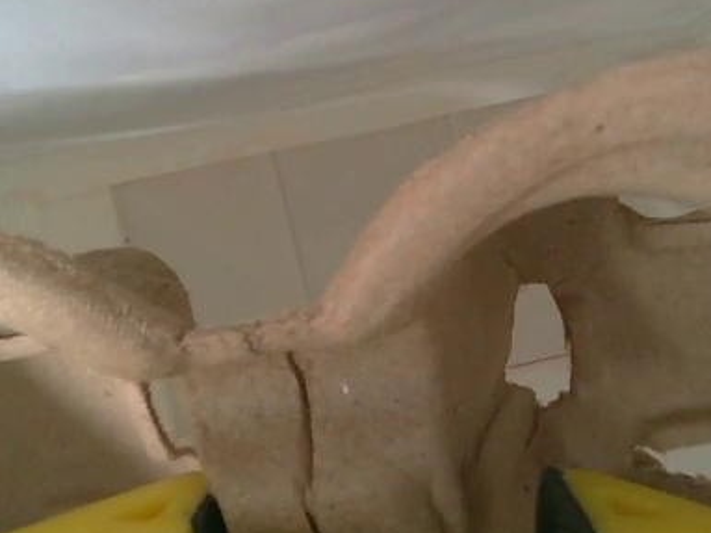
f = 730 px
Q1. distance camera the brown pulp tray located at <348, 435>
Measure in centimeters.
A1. 7.9 cm

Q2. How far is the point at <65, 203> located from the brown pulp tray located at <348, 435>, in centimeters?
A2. 24.7 cm

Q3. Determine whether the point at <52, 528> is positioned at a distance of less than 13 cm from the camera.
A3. yes

